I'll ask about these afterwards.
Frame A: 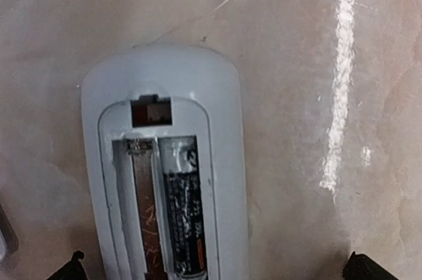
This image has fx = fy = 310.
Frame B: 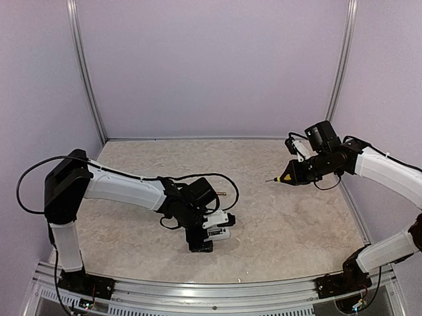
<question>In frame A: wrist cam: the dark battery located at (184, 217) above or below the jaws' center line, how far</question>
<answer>up: 3.0 cm</answer>
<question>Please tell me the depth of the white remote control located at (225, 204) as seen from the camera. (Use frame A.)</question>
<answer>7.9 cm</answer>
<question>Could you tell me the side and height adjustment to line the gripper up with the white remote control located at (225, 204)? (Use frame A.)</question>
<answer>right: 0.2 cm / up: 3.4 cm</answer>
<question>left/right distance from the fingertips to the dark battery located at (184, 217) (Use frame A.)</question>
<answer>left: 0.9 cm</answer>
